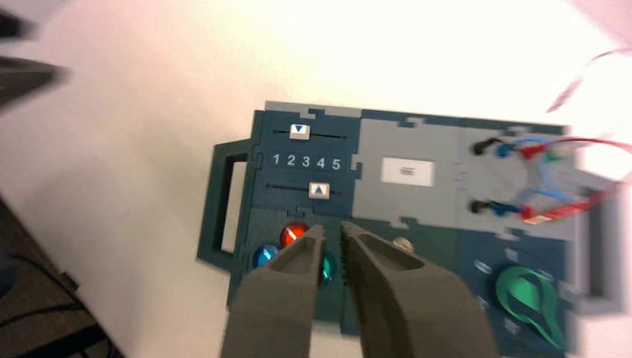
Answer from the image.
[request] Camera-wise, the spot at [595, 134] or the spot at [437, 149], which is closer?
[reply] The spot at [437, 149].
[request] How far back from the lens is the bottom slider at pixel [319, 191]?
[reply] 11.9 inches.
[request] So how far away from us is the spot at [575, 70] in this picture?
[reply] 15.8 inches.
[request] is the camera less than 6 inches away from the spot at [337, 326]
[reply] Nope.
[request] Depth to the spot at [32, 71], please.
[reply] 7.1 inches.
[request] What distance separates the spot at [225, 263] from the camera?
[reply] 12.1 inches.
